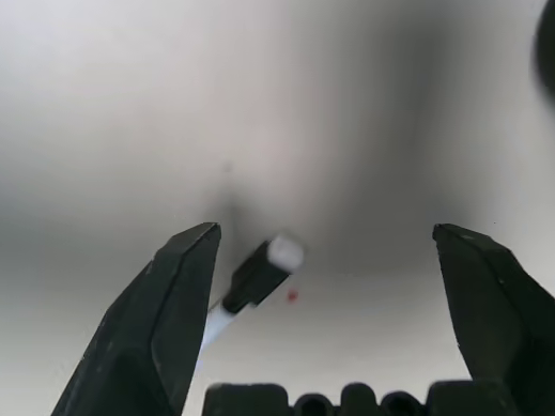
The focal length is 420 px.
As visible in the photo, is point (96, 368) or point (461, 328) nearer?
point (96, 368)

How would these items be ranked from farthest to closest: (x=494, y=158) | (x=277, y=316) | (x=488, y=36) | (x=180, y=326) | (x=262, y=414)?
(x=277, y=316), (x=494, y=158), (x=488, y=36), (x=180, y=326), (x=262, y=414)

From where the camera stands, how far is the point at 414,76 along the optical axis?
118mm

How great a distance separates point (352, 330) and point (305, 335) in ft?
0.066

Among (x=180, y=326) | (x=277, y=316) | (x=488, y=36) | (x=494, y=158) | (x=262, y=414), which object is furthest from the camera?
(x=277, y=316)

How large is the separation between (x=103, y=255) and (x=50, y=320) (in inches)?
1.66

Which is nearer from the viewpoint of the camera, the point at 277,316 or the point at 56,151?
the point at 56,151

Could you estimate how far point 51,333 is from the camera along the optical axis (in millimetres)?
170

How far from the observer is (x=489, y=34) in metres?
0.112

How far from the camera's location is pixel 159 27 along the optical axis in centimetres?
10.8

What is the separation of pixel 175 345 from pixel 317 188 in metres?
0.070

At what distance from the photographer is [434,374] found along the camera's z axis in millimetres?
201

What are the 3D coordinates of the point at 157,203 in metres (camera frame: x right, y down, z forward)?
(-0.039, -0.001, 0.138)

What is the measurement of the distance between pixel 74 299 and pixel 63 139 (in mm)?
67

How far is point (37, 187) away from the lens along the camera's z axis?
0.132 meters

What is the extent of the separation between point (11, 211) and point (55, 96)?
45mm

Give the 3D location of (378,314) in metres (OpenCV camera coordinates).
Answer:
(0.042, 0.044, 0.174)

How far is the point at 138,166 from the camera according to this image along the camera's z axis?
0.425 feet

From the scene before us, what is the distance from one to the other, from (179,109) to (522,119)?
103mm

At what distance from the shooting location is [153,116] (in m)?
0.121

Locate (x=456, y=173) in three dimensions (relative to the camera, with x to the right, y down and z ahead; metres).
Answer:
(0.059, -0.011, 0.137)

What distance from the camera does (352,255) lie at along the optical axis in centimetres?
15.5

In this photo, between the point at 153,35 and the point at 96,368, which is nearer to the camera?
the point at 96,368
